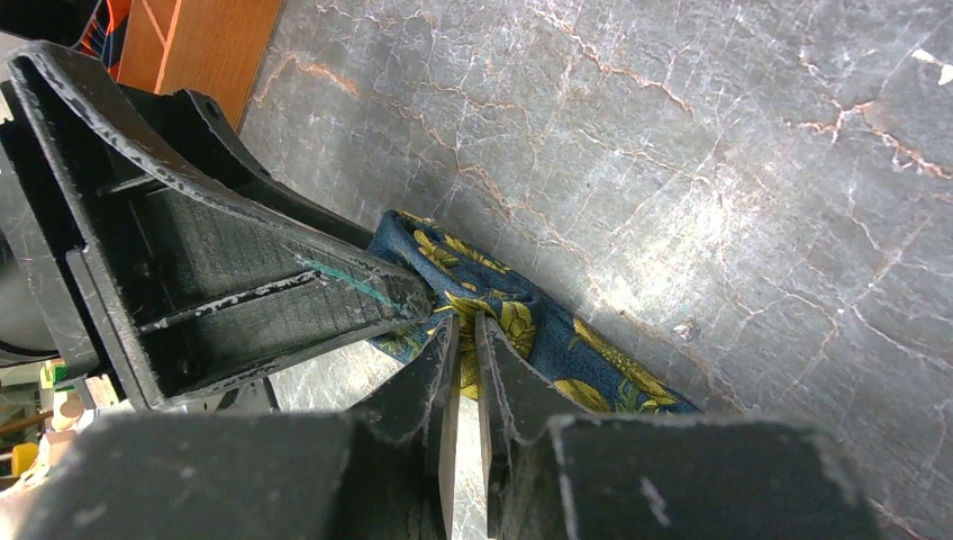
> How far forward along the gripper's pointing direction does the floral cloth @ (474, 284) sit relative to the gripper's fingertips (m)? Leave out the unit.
0.01
